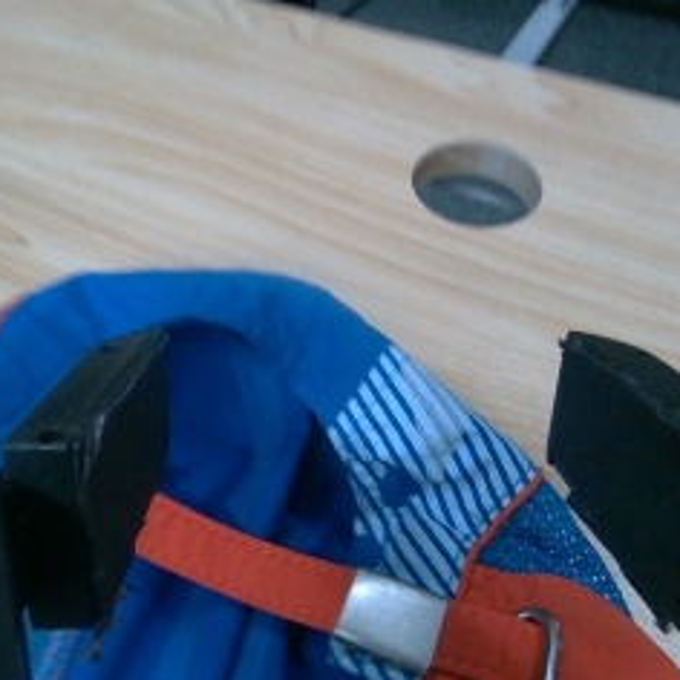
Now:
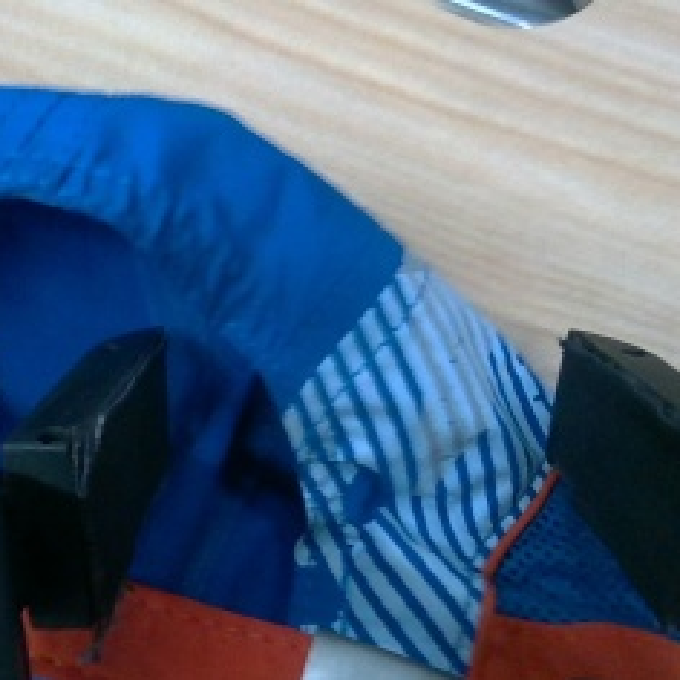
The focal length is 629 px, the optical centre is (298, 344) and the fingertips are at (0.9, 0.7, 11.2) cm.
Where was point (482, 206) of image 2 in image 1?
[460, 342]
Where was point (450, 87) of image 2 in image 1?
[440, 266]
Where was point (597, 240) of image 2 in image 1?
[535, 364]
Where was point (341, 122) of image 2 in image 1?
[369, 288]
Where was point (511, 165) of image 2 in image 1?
[478, 316]
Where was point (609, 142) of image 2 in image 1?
[543, 303]
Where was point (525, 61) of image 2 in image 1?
[489, 250]
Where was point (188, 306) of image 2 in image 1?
[272, 378]
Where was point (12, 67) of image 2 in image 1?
[154, 249]
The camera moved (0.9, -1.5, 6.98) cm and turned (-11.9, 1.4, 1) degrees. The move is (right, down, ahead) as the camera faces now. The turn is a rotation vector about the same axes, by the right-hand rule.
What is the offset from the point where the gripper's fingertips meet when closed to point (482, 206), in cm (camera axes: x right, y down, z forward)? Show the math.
Same point in image 1: (460, 342)
Lens distortion: small
Without the rotation = (460, 342) rotated by (11.9, -1.4, -1) degrees = (446, 207)
Shift in x = 446 - 482 = -36 px
Pixels from centre = 446 - 298 = 148 px
Depth = (focal length · move right - pixels from centre · move ahead) / shift = (629 · 0.9 - 148 · 6.98) / (-36) = (566.1 - 1033.04) / (-36) = -466.94 / (-36) = 13.0 cm
Right of the camera = (x - centre x) · depth / focal length = (482 - 298) · 13.0 / 629 = 3.8 cm
Down from the camera = (y - centre y) · depth / focal length = (206 - 344) · 13.0 / 629 = -2.9 cm
Offset = (right, down, depth) - fingertips = (3.8, -2.9, 13.0) - (0.9, 0.7, 11.2) = (2.9, -3.6, 1.8) cm
Between the fingers? no
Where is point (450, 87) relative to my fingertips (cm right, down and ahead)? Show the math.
Same point in image 1: (440, 266)
Lens distortion: small
Without the rotation = (440, 266) rotated by (11.9, -1.4, -1) degrees = (428, 126)
Shift in y = 126 - 87 = 39 px
Pixels from centre = 126 - 344 = -218 px
Depth = (focal length · move down - pixels from centre · move ahead) / shift = (629 · (-1.5) - (-218) · 6.98) / 39 = (-943.5 - (-1521.64)) / 39 = 578.14 / 39 = 14.8 cm
Right of the camera = (x - centre x) · depth / focal length = (450 - 298) · 14.8 / 629 = 3.6 cm
Down from the camera = (y - centre y) · depth / focal length = (87 - 344) · 14.8 / 629 = -6.0 cm
Offset = (right, down, depth) - fingertips = (3.6, -6.0, 14.8) - (0.9, 0.7, 11.2) = (2.7, -6.7, 3.6) cm
Between the fingers? no
